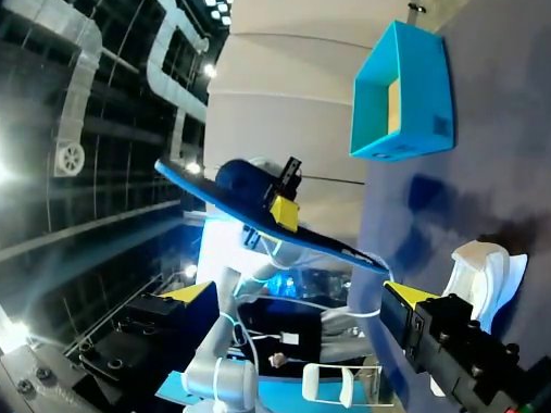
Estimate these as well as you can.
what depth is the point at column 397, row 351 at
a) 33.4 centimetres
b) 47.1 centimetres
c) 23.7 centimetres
b
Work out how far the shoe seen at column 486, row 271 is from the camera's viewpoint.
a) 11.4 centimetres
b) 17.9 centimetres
b
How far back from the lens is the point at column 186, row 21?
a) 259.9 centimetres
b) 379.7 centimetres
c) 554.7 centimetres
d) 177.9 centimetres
b
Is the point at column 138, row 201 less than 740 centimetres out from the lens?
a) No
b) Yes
b
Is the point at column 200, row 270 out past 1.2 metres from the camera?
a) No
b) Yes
b
